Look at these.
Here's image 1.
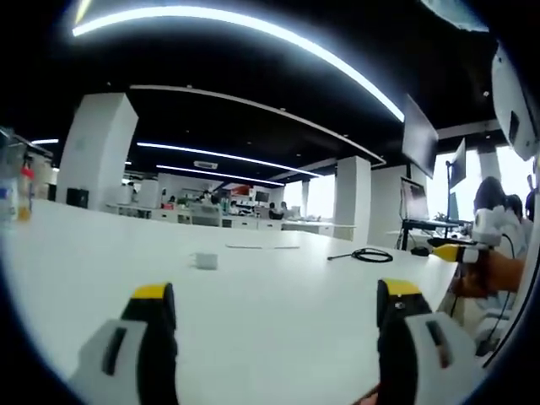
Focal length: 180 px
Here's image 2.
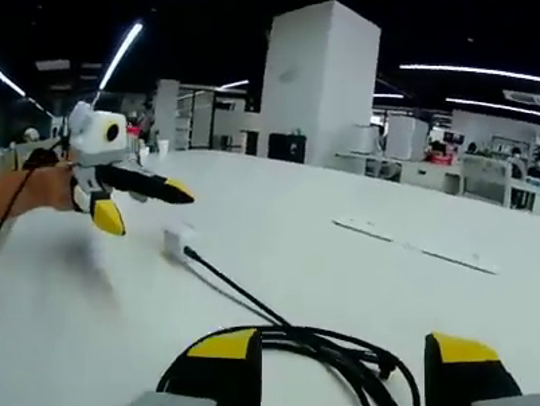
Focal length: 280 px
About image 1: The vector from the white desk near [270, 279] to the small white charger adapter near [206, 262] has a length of 0.14 m.
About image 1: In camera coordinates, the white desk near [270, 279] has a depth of 0.34 m.
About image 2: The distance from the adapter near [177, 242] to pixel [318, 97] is 2.98 m.
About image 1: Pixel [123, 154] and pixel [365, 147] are 5.51 m apart.
